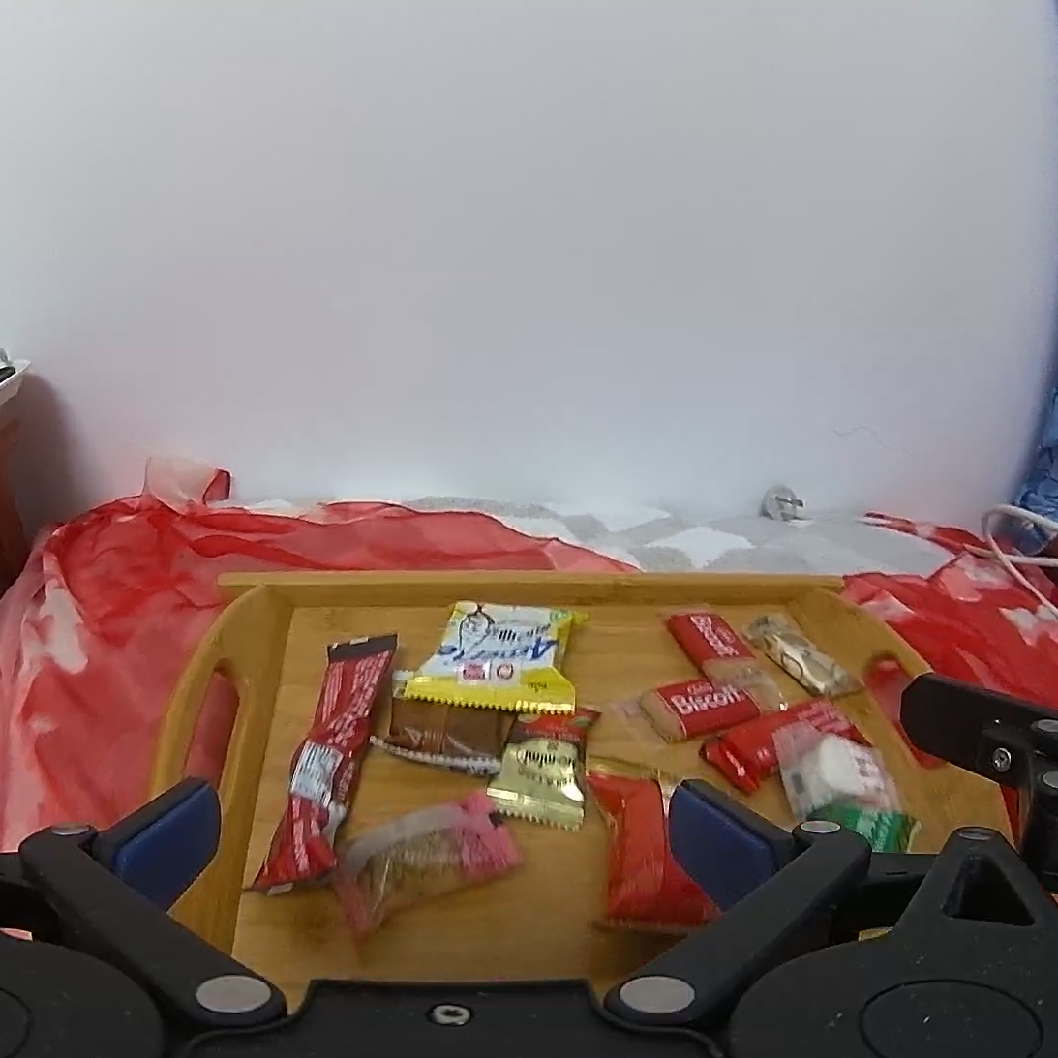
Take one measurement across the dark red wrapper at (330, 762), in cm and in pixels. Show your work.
Actual size: about 2.6 cm
Opposite edges: (296, 752), (358, 771)
Size in pixels = sqrt((358 - 296)^2 + (771 - 752)^2) = 65 px
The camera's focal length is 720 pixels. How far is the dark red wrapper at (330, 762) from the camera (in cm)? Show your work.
Distance from the camera = focal length * actual size / size in pixels = 720 * 2.6 / 65 = 28.8 cm
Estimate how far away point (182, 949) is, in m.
0.066
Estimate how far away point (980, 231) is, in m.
0.440
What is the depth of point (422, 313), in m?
0.501
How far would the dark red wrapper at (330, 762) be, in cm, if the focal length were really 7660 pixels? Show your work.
Distance from the camera = focal length * actual size / size in pixels = 7660 * 2.6 / 65 = 306.4 cm
